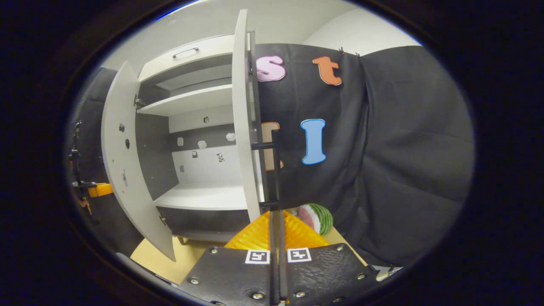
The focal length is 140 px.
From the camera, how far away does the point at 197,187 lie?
644 millimetres

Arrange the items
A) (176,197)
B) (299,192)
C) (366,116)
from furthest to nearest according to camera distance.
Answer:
(299,192)
(366,116)
(176,197)

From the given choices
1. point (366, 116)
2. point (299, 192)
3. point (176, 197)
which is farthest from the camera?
point (299, 192)

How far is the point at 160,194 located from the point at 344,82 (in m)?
1.219

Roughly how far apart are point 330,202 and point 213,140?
943 millimetres

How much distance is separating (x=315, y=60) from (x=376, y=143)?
25.69 inches

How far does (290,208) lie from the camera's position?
97.5cm

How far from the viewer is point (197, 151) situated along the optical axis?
673 millimetres

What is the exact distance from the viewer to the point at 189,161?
678mm

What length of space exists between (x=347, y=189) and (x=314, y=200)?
272mm

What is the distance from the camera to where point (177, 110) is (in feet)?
1.750

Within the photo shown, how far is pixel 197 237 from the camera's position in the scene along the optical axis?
1.663 ft

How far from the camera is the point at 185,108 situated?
20.79 inches

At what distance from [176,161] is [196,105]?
394mm

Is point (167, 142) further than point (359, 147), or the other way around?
point (359, 147)

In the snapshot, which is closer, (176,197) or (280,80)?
(176,197)

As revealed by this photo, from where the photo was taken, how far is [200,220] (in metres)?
0.578

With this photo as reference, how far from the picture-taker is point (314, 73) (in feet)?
2.049

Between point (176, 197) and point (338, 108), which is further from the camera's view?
point (338, 108)

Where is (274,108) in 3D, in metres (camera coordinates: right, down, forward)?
(0.012, -0.304, 0.720)

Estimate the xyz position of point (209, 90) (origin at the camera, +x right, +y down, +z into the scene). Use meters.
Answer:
(-0.223, -0.263, 0.391)

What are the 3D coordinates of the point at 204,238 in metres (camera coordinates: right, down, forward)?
(-0.348, 0.474, 0.515)

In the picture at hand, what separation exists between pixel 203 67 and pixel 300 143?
694 mm
